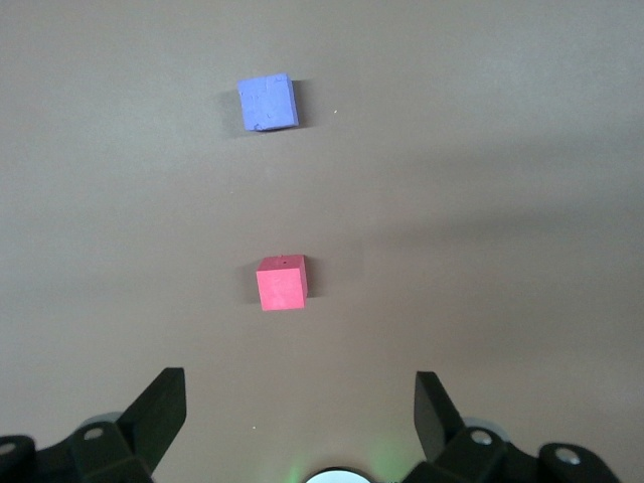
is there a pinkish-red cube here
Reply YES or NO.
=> YES
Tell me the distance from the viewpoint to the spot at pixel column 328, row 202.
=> 558 millimeters
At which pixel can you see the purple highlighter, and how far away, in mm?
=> not in the image
